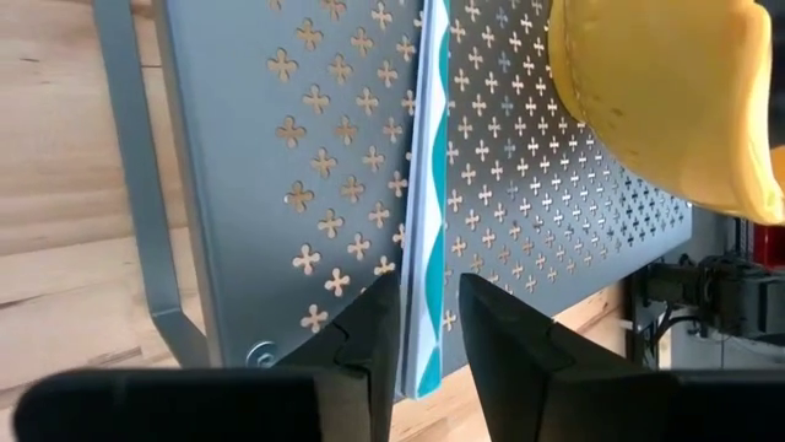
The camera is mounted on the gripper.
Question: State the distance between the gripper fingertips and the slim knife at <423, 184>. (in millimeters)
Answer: ~31 mm

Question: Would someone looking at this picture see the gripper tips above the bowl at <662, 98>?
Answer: No

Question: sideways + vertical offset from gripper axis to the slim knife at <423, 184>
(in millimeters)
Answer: Left: 2 mm, then up: 27 mm

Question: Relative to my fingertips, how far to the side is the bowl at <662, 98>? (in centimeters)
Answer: Right: 5.7 cm

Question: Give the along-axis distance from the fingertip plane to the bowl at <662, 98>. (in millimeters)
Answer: ~8 mm

